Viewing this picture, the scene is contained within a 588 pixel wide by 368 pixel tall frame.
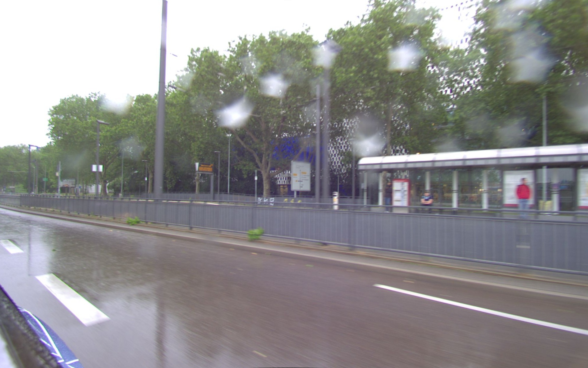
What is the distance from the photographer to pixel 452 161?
1499 centimetres

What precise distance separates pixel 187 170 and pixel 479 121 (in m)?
53.5

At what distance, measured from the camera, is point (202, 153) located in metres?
39.4

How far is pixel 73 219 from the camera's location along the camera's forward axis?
14.5 m

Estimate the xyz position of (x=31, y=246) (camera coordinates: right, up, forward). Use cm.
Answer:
(-671, -161, 795)

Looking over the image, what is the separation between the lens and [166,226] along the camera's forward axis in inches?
416

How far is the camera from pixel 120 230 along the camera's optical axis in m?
11.2

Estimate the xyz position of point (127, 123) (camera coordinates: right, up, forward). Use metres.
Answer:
(-26.61, 9.44, 50.26)

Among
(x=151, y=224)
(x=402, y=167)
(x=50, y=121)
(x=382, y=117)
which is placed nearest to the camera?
(x=151, y=224)

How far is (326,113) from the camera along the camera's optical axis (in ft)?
22.7

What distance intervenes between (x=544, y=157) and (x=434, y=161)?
431 centimetres

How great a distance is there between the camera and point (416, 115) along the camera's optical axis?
114 feet

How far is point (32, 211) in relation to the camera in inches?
792

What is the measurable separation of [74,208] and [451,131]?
1034 inches

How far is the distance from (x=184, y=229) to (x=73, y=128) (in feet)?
214

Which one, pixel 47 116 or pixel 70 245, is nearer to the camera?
pixel 70 245

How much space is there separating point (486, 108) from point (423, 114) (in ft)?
37.7

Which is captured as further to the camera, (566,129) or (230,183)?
(230,183)

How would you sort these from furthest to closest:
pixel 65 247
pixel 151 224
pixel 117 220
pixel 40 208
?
1. pixel 40 208
2. pixel 117 220
3. pixel 151 224
4. pixel 65 247

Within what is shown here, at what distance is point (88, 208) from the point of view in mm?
15022

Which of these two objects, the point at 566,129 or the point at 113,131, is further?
the point at 113,131

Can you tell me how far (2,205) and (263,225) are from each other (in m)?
35.2

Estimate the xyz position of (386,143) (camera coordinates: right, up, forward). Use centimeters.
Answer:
(998, 397, 3158)
